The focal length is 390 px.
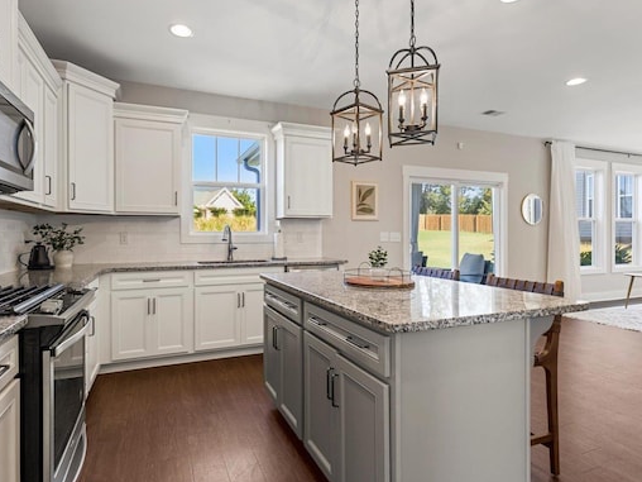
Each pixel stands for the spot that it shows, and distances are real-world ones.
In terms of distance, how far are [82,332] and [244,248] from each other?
97.8 inches

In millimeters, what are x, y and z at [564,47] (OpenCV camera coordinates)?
(1957, -1565, 3279)

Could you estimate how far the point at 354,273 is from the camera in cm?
252

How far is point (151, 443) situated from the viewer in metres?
2.21

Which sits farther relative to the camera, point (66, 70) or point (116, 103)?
point (116, 103)

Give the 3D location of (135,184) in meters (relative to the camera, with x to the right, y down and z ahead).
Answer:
(-1.71, -0.52, 3.50)

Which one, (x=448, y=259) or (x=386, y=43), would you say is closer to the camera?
(x=386, y=43)

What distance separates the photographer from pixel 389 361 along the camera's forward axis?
138cm

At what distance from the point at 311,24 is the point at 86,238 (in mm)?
2730

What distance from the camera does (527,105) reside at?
4763 mm

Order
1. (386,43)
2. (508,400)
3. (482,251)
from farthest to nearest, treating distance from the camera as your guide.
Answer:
(482,251)
(386,43)
(508,400)

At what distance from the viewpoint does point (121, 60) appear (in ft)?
10.7

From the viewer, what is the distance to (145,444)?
220cm

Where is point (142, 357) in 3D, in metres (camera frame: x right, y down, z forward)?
(-1.56, 1.01, 3.31)

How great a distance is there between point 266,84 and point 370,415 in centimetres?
337

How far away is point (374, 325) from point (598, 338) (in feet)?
14.7

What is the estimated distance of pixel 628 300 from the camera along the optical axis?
22.4 feet

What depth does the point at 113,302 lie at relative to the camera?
10.4ft

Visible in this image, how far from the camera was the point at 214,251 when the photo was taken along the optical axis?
4.14 metres

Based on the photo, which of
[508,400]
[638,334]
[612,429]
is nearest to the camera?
[508,400]

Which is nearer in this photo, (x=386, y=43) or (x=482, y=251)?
(x=386, y=43)

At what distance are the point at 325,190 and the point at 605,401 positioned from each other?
118 inches

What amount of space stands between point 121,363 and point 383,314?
2.81m
